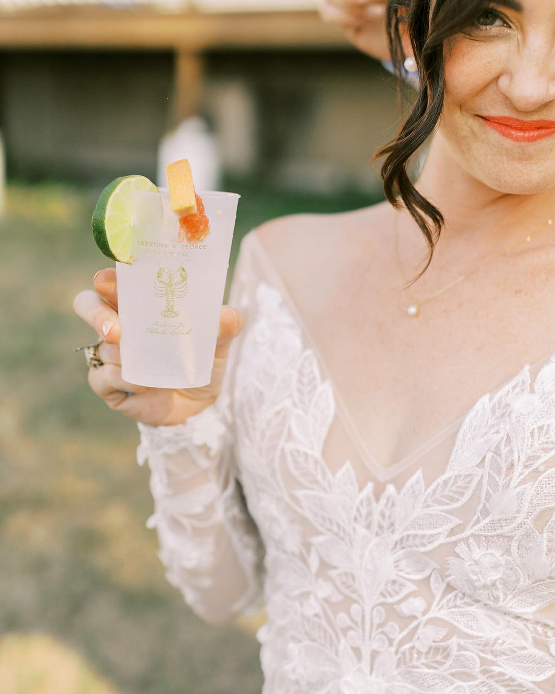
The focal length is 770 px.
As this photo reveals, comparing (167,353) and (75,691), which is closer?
(167,353)

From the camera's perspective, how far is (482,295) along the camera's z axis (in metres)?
1.48

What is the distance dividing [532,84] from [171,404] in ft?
2.73

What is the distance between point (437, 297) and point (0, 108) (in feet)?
43.7

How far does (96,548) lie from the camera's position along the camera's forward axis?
12.6 feet

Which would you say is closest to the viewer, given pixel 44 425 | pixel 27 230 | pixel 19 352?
pixel 44 425

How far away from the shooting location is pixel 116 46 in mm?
11922

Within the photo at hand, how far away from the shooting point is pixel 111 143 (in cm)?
1298

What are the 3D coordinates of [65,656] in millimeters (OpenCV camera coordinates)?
(-894, 1303, 3264)

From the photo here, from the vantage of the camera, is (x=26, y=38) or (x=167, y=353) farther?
(x=26, y=38)

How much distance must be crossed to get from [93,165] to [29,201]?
2.90 metres

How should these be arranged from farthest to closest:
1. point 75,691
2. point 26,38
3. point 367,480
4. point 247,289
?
point 26,38 > point 75,691 > point 247,289 > point 367,480

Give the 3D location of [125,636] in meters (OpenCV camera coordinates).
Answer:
(-0.66, 1.26, 3.36)

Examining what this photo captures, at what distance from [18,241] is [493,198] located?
307 inches

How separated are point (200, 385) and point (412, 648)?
0.59 metres

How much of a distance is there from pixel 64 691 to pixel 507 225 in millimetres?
2592

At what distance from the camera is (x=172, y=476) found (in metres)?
1.60

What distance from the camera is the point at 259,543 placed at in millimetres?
1795

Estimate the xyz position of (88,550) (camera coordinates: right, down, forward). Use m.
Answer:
(-0.93, 1.00, 3.81)

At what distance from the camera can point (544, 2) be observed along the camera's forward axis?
1127 mm

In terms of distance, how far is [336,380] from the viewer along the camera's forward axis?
155 centimetres

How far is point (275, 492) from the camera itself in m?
1.53
